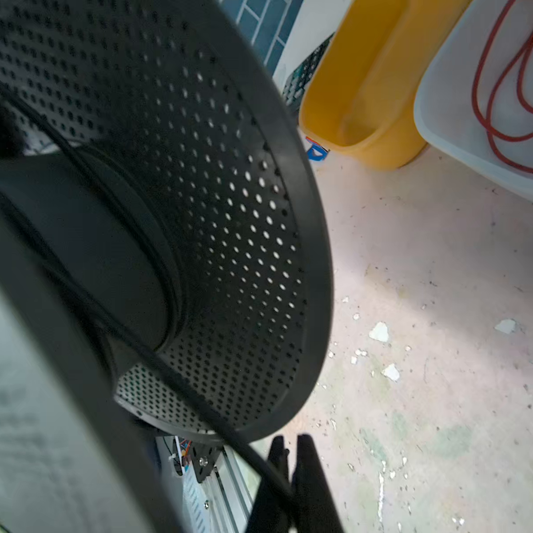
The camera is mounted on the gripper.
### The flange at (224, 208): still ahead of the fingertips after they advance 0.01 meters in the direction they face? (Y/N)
Y.

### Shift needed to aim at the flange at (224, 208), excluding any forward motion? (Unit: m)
left 0.018, then up 0.065

